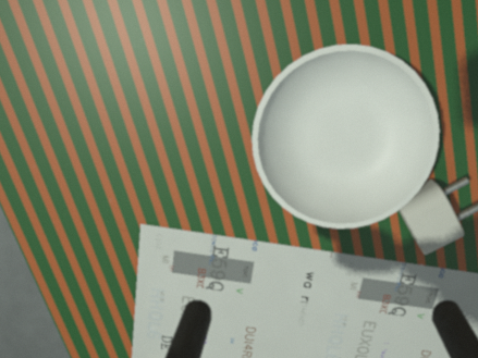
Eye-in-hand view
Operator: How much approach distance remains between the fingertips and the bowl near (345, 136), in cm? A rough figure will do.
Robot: 12
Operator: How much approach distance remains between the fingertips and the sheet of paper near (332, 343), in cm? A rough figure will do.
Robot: 12
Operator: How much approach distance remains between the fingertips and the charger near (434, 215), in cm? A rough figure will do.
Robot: 10
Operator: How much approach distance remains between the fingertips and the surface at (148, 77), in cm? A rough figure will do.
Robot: 12
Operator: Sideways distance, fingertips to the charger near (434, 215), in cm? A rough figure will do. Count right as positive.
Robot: 7
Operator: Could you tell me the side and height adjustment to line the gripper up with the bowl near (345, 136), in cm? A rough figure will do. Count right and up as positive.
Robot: 2, 3
